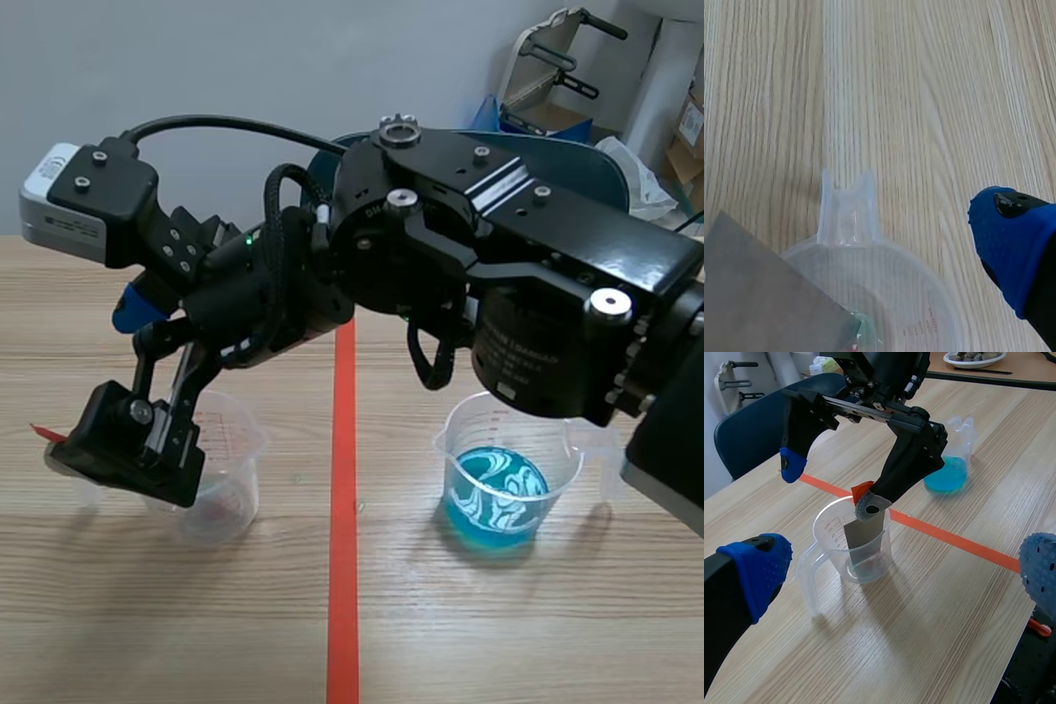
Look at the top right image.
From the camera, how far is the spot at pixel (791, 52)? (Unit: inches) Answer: 12.7 in
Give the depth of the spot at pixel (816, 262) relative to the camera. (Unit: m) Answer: 0.199 m
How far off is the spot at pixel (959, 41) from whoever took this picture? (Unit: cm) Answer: 34.8 cm
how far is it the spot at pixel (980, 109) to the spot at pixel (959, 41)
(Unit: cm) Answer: 6.4 cm
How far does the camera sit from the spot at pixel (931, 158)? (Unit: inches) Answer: 12.1 in
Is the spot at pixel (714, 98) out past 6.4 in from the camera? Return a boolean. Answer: true
